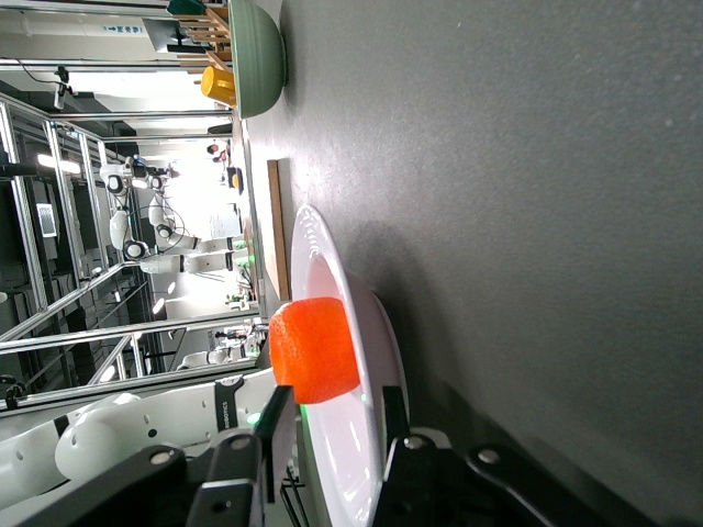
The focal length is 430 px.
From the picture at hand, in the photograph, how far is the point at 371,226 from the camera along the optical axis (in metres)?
0.249

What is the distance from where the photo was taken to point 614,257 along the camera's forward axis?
0.092 m

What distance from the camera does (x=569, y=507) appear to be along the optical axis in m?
0.089

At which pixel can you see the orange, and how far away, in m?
(317, 349), 0.207 m

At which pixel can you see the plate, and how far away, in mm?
(355, 467), 278 mm

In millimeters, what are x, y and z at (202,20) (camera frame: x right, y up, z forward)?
(-362, 582, 1001)

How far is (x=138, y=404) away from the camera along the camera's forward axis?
0.751m

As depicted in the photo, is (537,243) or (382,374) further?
(382,374)

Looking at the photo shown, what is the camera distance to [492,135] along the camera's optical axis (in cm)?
12.9

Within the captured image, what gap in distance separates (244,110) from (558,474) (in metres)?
0.479

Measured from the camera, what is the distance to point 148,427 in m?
0.728

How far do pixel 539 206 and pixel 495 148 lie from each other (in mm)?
26

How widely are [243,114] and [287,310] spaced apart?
0.353 meters

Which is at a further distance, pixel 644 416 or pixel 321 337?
pixel 321 337

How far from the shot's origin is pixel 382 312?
0.651 feet

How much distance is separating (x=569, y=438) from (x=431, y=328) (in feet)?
0.264

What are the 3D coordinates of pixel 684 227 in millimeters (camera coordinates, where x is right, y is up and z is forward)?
(60, 7, 77)

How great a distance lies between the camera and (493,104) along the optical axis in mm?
127

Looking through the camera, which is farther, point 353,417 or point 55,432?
point 55,432
